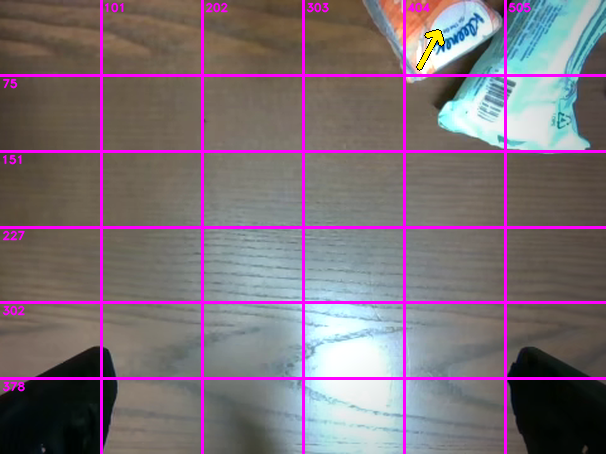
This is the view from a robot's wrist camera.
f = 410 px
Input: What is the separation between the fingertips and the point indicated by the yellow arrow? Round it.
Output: The gap between the jaw tips and the point indicated by the yellow arrow is about 0.19 meters.
